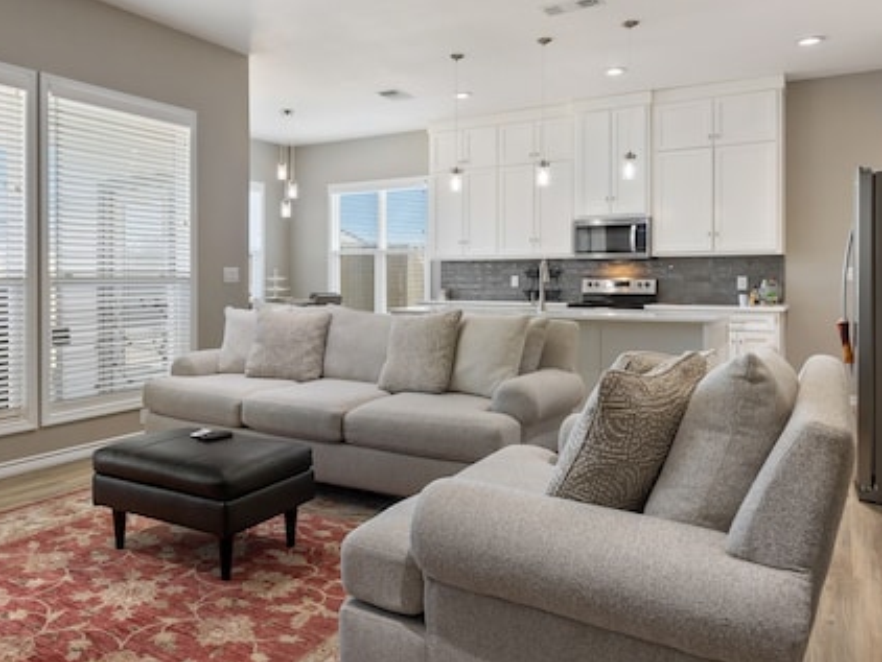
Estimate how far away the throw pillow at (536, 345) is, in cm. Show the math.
Edges: (540, 317), (527, 373)
Actual size ≈ 31.2 cm
Size in pixels = √((540 - 527)² + (373 - 317)²) = 57 px
Focal length ≈ 720 px
Depth = focal length × actual size / size in pixels = 720 × 31.2 / 57 = 394.1 cm
